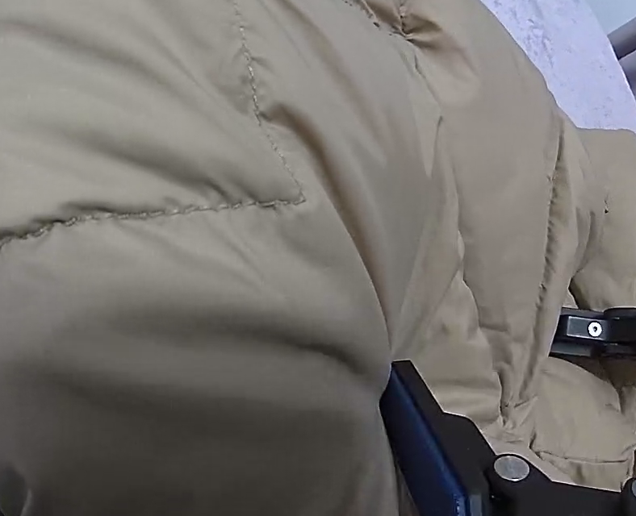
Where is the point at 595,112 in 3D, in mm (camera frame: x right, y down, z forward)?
(332, -163, 508)

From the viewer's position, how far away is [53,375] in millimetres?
61

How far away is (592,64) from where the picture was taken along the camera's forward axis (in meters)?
0.546

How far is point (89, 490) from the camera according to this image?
6.3 cm

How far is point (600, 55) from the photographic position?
580 millimetres

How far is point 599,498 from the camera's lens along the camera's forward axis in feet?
0.234

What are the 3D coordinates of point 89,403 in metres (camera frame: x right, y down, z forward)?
(-0.031, 0.020, 0.062)

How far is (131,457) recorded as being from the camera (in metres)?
0.064

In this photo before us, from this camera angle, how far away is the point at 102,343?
0.062 metres

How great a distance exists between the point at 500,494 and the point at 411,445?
0.079 ft

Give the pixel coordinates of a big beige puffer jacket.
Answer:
[169, 170]

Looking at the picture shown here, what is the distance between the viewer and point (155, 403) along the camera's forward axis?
65 millimetres
